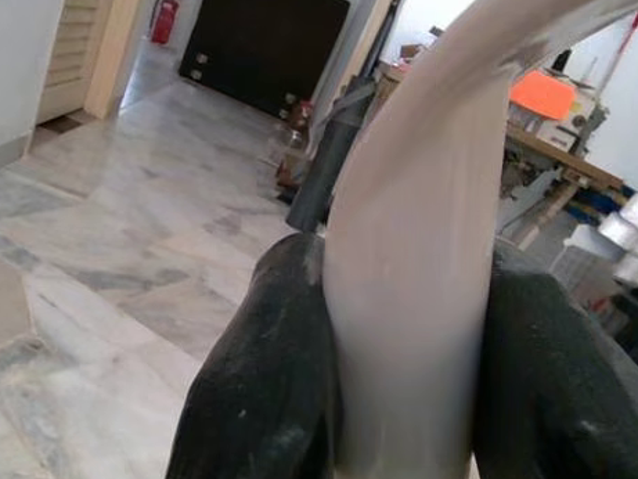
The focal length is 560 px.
Q1. What's the depth of the spot at pixel x=402, y=407 in this frame, in cm? Answer in JSON.
A1. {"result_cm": 7.2}

Q2. Out of the spot at pixel x=31, y=249 and the spot at pixel x=421, y=251, which is closer in? Answer in JSON.
A2. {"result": "spot at pixel x=421, y=251"}

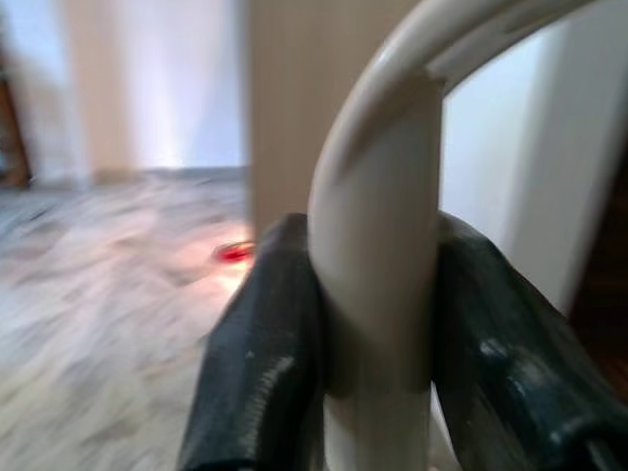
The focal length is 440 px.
Q3. What's the depth of the spot at pixel x=350, y=187 in this frame, in cm? Answer in JSON.
A3. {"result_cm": 6.3}

Q4. Out of the spot at pixel x=526, y=128 and the spot at pixel x=404, y=403, which is closer in? Answer in JSON.
A4. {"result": "spot at pixel x=404, y=403"}

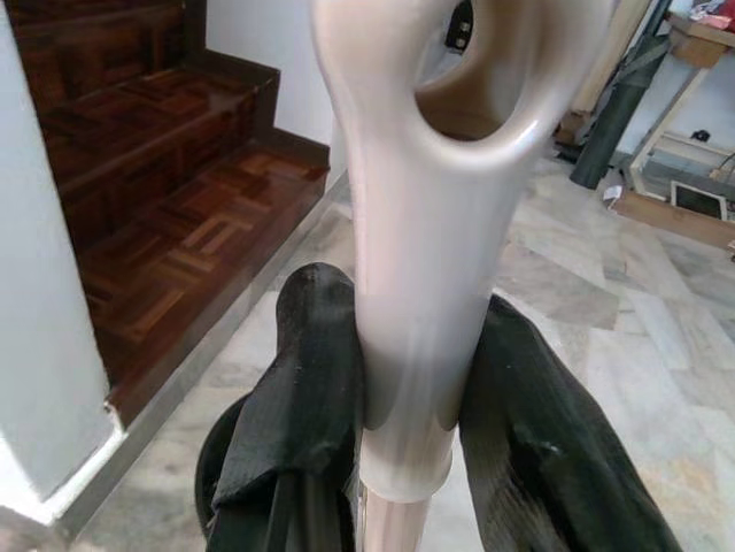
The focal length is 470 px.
Q5. What's the depth of the spot at pixel x=26, y=359 in this frame, in cm? Answer in JSON.
A5. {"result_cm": 53.6}

Q6. Out of the spot at pixel x=257, y=296 and the spot at pixel x=193, y=512, which is closer in? Answer in JSON.
A6. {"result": "spot at pixel x=193, y=512"}

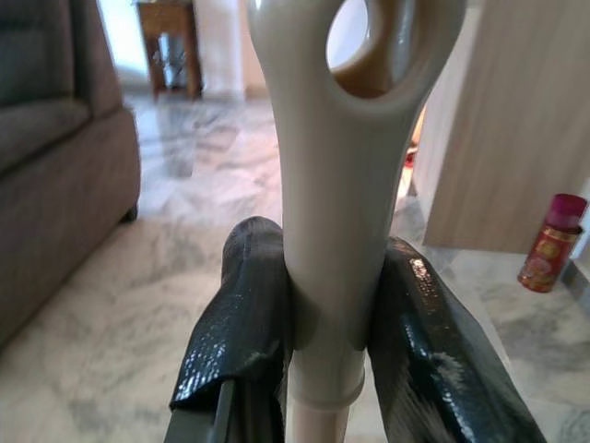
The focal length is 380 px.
Q7. What's the depth of the spot at pixel x=574, y=268 in this frame, in cm? Answer in JSON.
A7. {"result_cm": 119.4}

